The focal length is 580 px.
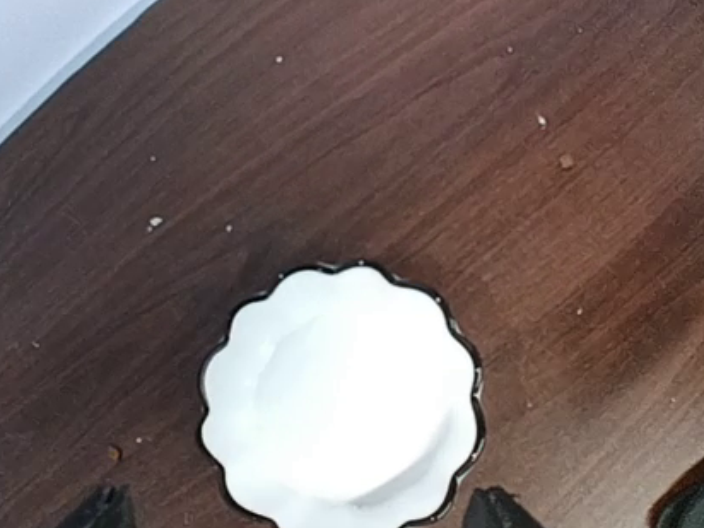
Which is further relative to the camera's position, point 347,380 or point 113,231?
point 113,231

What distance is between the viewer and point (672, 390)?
0.269 metres

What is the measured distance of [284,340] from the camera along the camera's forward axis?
31.3cm

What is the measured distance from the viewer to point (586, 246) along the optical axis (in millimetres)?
298

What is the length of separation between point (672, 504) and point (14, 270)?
1.501ft

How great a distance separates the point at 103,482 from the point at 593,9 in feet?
1.443

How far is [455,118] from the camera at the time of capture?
1.098 ft

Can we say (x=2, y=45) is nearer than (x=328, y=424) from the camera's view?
No

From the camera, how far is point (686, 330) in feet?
0.900

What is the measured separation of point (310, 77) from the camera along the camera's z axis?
0.365 meters

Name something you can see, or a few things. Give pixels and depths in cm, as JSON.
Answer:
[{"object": "white scalloped bowl", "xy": [342, 405], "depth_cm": 30.0}]

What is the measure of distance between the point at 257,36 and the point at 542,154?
215 mm

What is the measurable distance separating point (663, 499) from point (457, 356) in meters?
0.141

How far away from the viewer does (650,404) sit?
0.270 m

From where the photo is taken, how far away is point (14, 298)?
1.242 feet

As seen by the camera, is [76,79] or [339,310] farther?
[76,79]

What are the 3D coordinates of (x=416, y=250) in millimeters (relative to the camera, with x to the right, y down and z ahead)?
(36, -7, 320)

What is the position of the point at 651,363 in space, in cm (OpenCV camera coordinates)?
(15.9, 5.4, 27.5)
